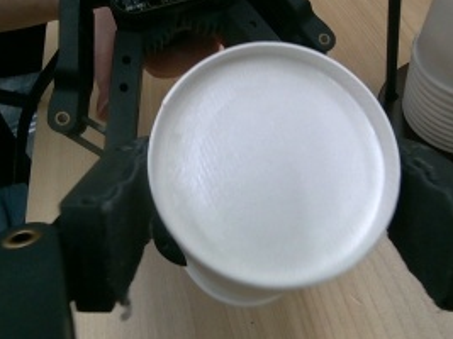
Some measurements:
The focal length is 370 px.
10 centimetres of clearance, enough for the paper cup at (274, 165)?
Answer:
yes
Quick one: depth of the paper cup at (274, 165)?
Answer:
3.0 inches
